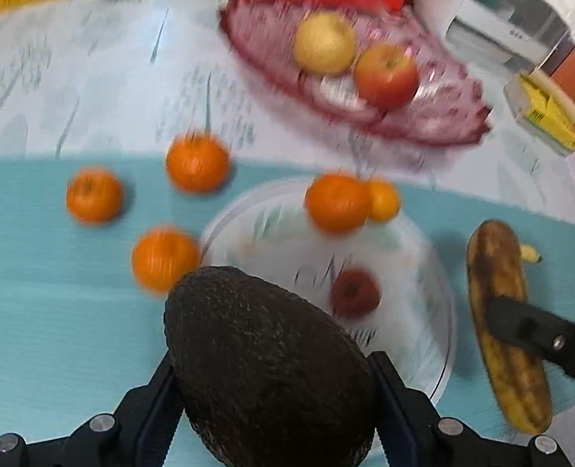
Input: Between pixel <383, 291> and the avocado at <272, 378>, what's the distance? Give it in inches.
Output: 7.1 inches
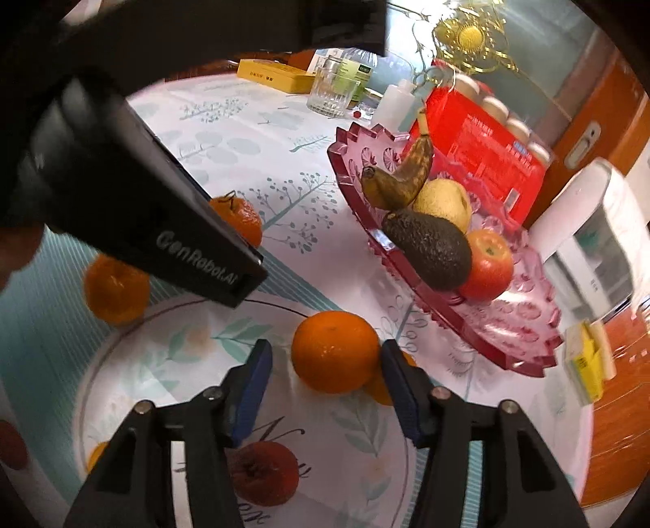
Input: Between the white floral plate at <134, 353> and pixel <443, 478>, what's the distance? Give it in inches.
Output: 5.8 inches
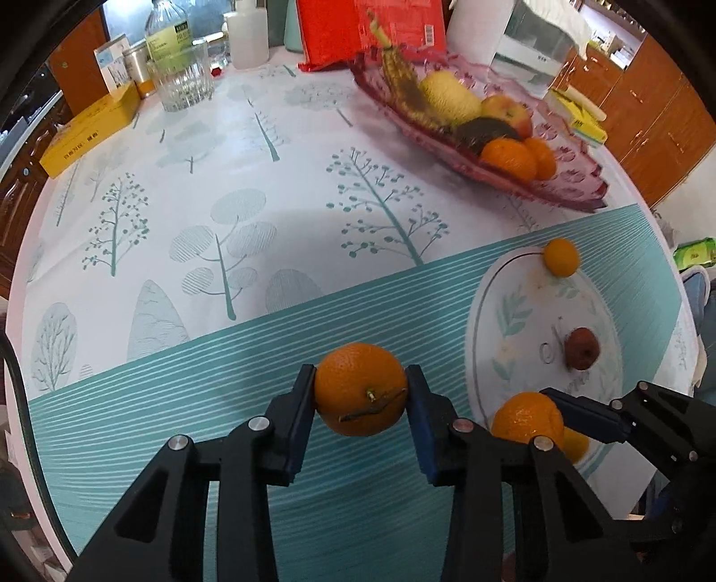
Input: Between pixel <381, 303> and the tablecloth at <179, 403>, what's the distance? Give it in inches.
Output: 5.7 inches
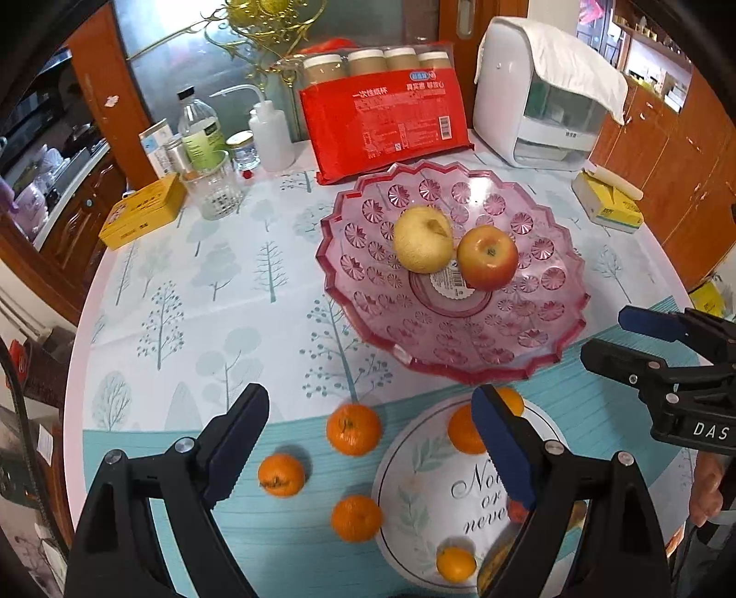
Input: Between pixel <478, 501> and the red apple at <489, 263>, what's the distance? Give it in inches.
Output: 9.1 inches
